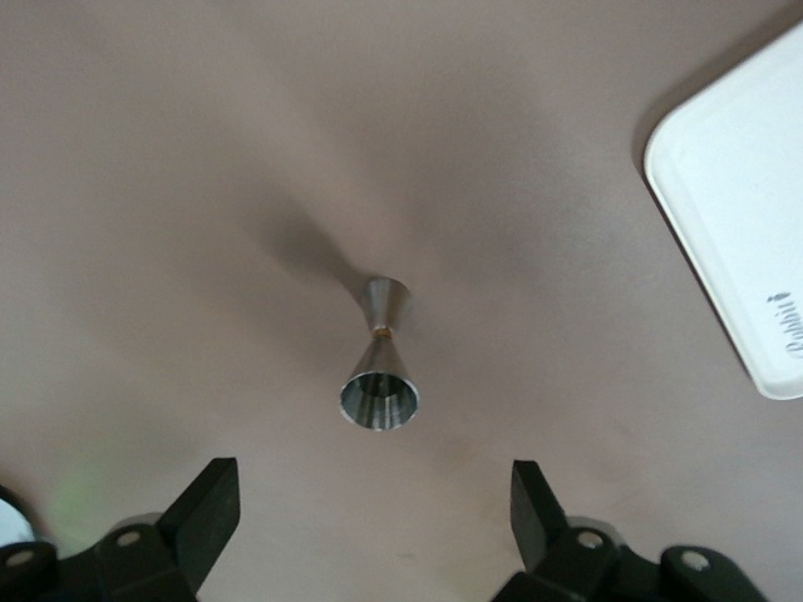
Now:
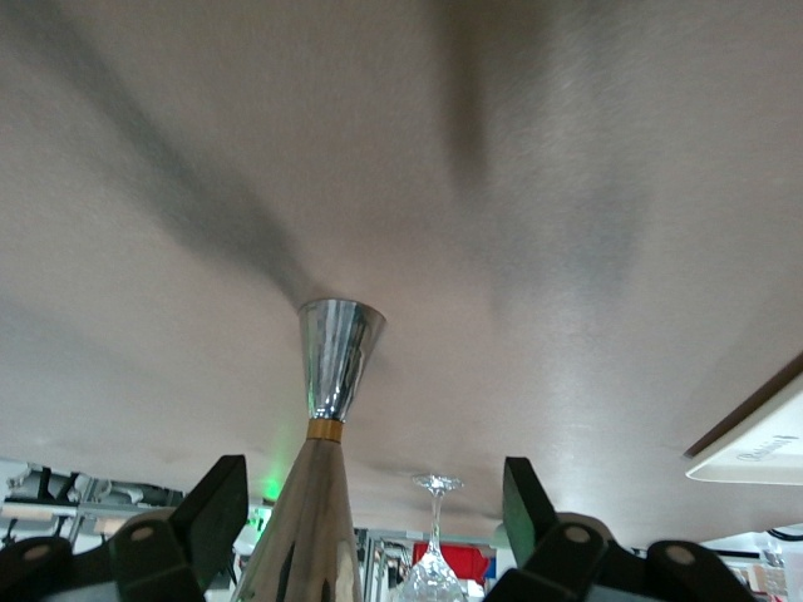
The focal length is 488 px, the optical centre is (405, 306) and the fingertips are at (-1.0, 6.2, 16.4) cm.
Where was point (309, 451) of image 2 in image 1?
[372, 345]
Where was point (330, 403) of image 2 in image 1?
[383, 321]
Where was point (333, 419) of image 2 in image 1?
[386, 327]
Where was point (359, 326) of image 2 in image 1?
[393, 288]
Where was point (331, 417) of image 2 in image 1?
[385, 329]
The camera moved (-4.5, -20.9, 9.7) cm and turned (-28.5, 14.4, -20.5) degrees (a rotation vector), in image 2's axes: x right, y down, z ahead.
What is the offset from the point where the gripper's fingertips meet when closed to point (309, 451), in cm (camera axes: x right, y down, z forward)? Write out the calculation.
Match in image 1: (372, 345)
Lens distortion: small
Corrected for the turn = (372, 345) rotated by (28.5, -14.4, 20.5) degrees = (269, 47)
Shift in y = 47 − 451 = -404 px
Pixels from centre = 47 − 306 = -259 px
Depth = (focal length × move down − pixels from centre × move ahead) ÷ shift = (488 × (-20.9) − (-259) × 9.7) ÷ (-404) = (-10199.2 − (-2512.3)) ÷ (-404) = -7686.9 ÷ (-404) = 19.0 cm
Right of the camera = (x − centre x) × depth ÷ focal length = (309 − 405) × 19.0 ÷ 488 = -3.7 cm
Down from the camera = (y − centre y) × depth ÷ focal length = (451 − 306) × 19.0 ÷ 488 = 5.6 cm
From the fingertips = (right, down, depth) − fingertips = (-3.7, 5.6, 19.0) − (-1.0, 6.2, 16.4) = (-2.7, -0.6, 2.6) cm
Would the fingertips close on that exact spot? no
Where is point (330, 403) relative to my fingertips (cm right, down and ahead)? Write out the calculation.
Match in image 1: (383, 321)
Lens distortion: small
Corrected for the turn = (383, 321) rotated by (28.5, -14.4, 20.5) degrees = (290, 23)
Shift in y = 23 − 403 = -380 px
Pixels from centre = 23 − 306 = -283 px
Depth = (focal length × move down − pixels from centre × move ahead) ÷ shift = (488 × (-20.9) − (-283) × 9.7) ÷ (-380) = (-10199.2 − (-2745.1)) ÷ (-380) = -7454.1 ÷ (-380) = 19.6 cm
Right of the camera = (x − centre x) × depth ÷ focal length = (330 − 405) × 19.6 ÷ 488 = -3.0 cm
Down from the camera = (y − centre y) × depth ÷ focal length = (403 − 306) × 19.6 ÷ 488 = 3.9 cm
From the fingertips = (right, down, depth) − fingertips = (-3.0, 3.9, 19.6) − (-1.0, 6.2, 16.4) = (-2.0, -2.3, 3.2) cm
Would the fingertips close on that exact spot? no
